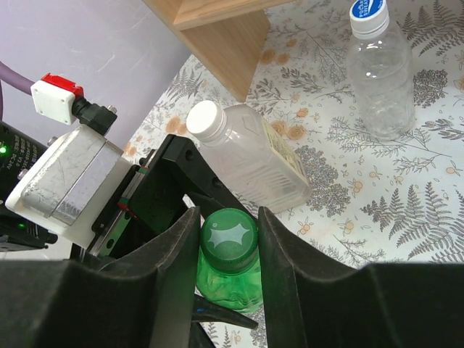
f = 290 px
(1) In a selfie-style mirrored version of this photo, is the white cap at [370, 17] on the left side?
Solution: Yes.
(2) In a top-to-bottom list of what's in the photo, would the opaque white bottle at [249, 156] be placed ahead of the white cap at [370, 17]?
Solution: No.
(3) Which of the small green bottle at [229, 267] or the white cap at [370, 17] leaves more empty space between itself and the bottom of the image?
Solution: The white cap.
(4) A sideways reach starts at the opaque white bottle at [249, 156] and ends at the white cap at [370, 17]. Which image direction is that, right or left?
Solution: Right.
(5) Would a camera move just long enough to touch the opaque white bottle at [249, 156] be too short to touch the small green bottle at [229, 267]?
Solution: No.
(6) If you pan a magnifier upward starting at the photo's bottom edge, which of the opaque white bottle at [249, 156] or the small green bottle at [229, 267] does it pass over first?
Solution: The small green bottle.
